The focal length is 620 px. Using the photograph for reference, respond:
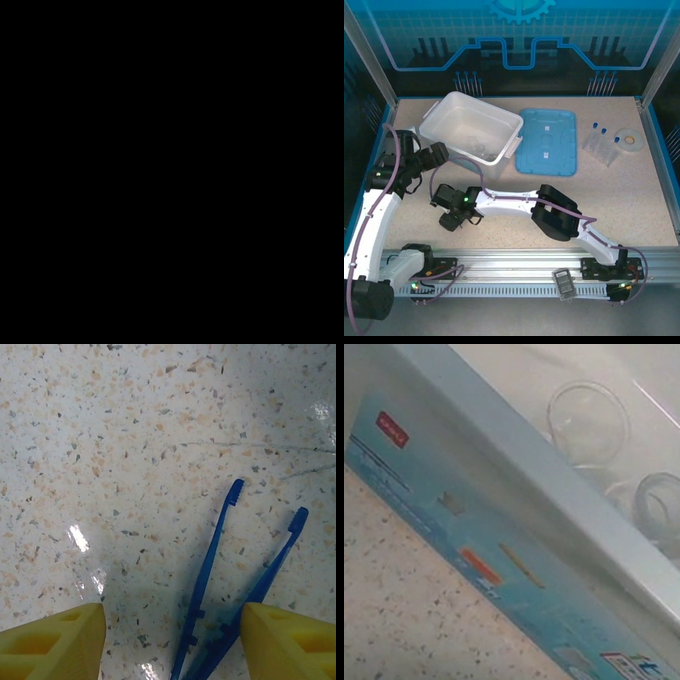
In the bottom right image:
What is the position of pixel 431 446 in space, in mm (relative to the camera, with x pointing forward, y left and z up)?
(227, 30, 24)

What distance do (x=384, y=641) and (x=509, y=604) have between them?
0.223 ft

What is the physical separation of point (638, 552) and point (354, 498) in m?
0.190

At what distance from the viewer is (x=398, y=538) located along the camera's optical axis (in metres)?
0.331

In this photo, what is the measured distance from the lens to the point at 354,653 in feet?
1.003

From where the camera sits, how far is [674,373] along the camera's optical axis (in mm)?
401

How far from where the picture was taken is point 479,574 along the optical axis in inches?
11.90

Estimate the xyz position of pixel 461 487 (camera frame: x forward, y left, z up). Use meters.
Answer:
(0.237, 0.020, 0.009)

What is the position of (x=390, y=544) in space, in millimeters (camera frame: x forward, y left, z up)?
(328, 66, -18)

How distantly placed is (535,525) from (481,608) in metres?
0.150

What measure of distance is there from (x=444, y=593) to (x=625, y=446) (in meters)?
0.156

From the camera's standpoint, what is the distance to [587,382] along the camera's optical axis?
407mm

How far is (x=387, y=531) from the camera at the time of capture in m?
0.330

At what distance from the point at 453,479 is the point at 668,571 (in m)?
0.091

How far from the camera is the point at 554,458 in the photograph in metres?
0.178

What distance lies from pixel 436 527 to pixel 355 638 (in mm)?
73

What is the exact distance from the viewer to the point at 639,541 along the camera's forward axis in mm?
183

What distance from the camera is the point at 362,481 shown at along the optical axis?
0.331m
